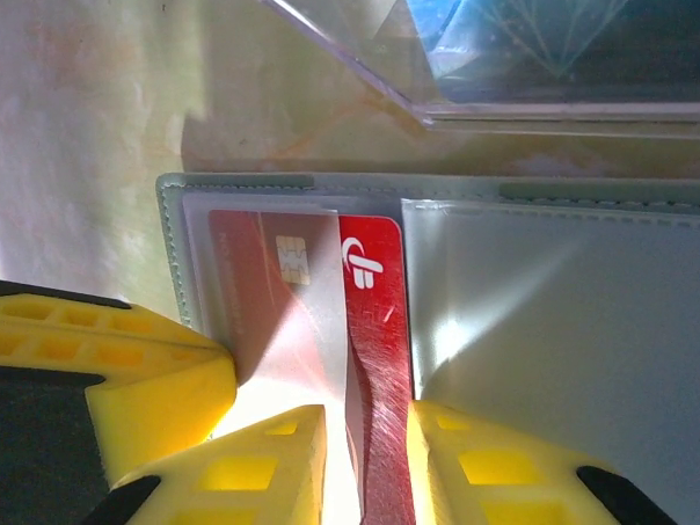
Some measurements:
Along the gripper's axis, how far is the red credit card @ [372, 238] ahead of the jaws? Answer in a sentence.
Projected onto the approach axis, the distance from the fingertips to the red credit card @ [372, 238] comes to 0.015 meters.
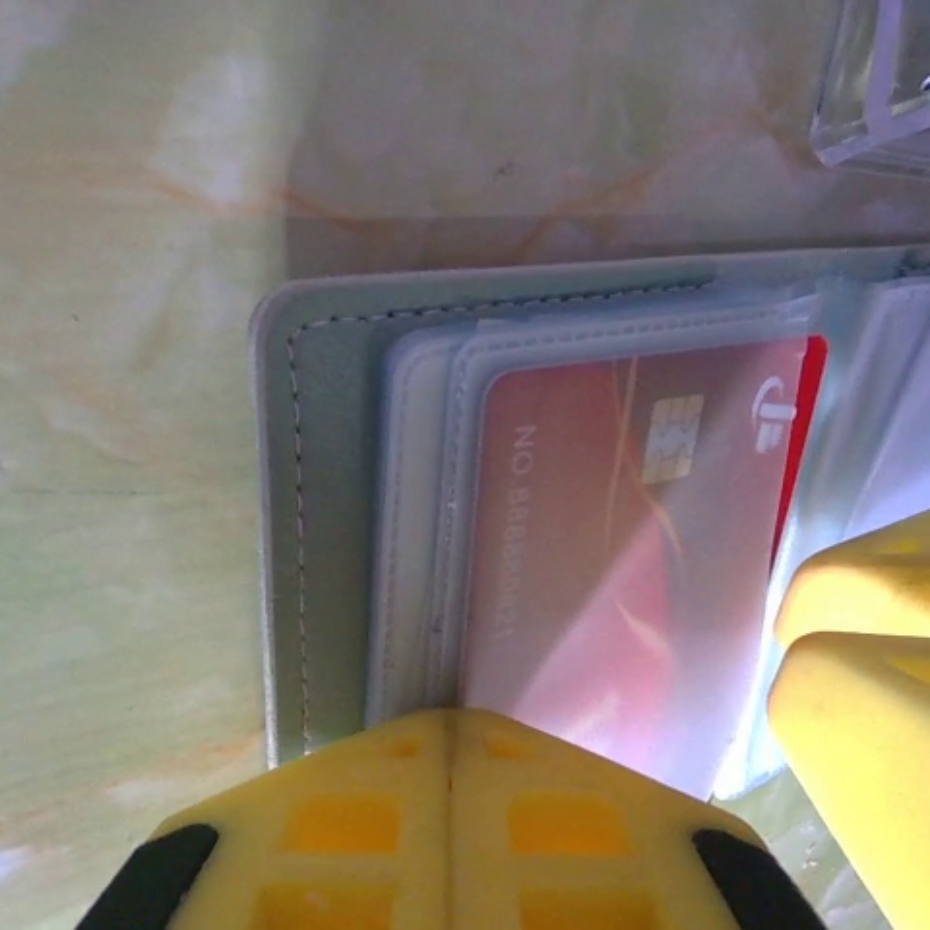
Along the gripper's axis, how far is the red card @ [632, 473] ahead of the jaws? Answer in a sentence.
Projected onto the approach axis, the distance from the fingertips to the red card @ [632, 473] comes to 0.011 meters.
